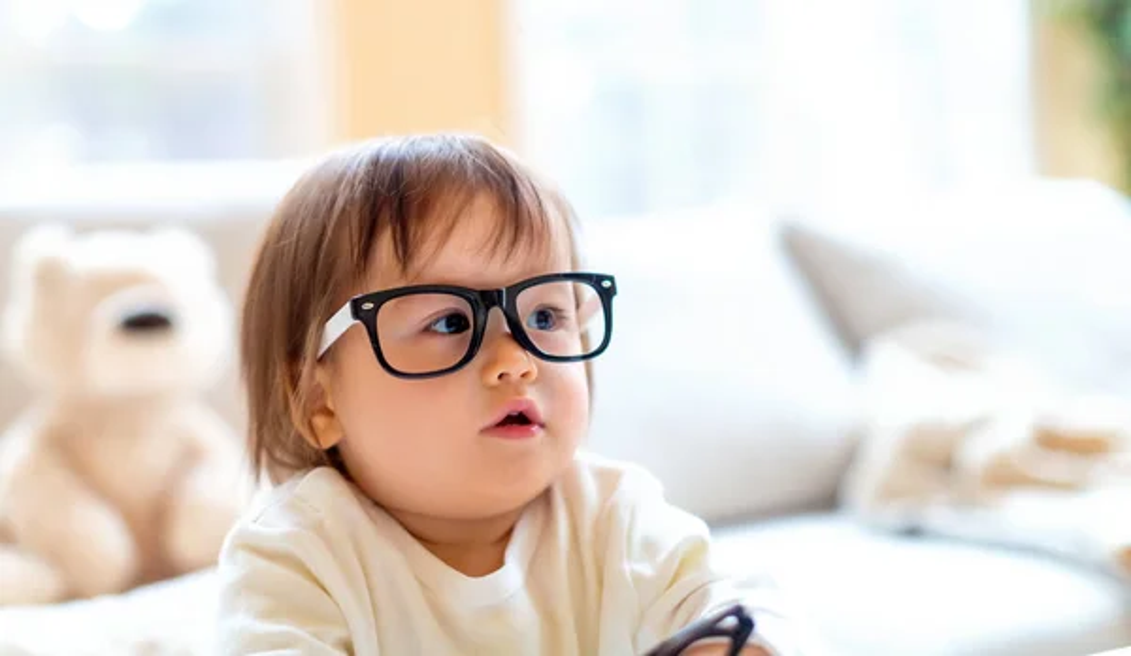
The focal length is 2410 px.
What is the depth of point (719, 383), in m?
1.654
